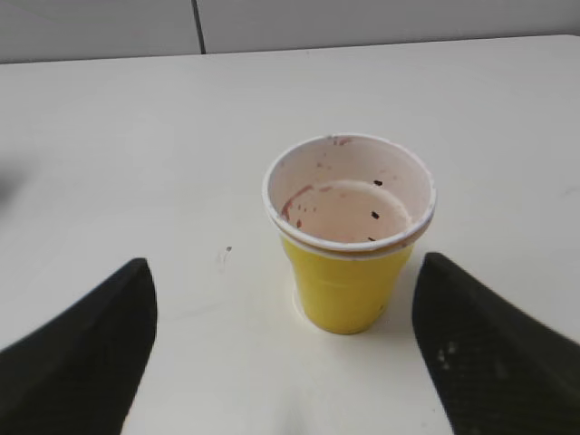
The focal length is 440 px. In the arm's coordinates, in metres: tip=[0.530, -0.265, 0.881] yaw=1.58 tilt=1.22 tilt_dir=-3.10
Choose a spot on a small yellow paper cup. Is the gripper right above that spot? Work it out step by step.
Small yellow paper cup: at (346, 236)
Where the gripper would land: (305, 430)
Offset right in the picture ≈ 0.028 m
Offset up in the picture ≈ 0.091 m
Picture right, in the arm's axes = (cos(yaw), sin(yaw)) = (cos(1.58), sin(1.58)) = (-0.009, 1.000)
Picture up, in the arm's axes = (-sin(yaw), cos(yaw)) = (-1.000, -0.009)
Move = offset right * picture right + offset up * picture up = 0.028 * (-0.009, 1.000) + 0.091 * (-1.000, -0.009) = (-0.091, 0.027) m
Target = tip + move = (0.530, -0.265) + (-0.091, 0.027) = (0.439, -0.238) m
Length of the move = sqrt((-0.091)^2 + 0.027^2) = 0.095 m
Lined up (within 0.02 m)? 0.095 >= 0.02, so no
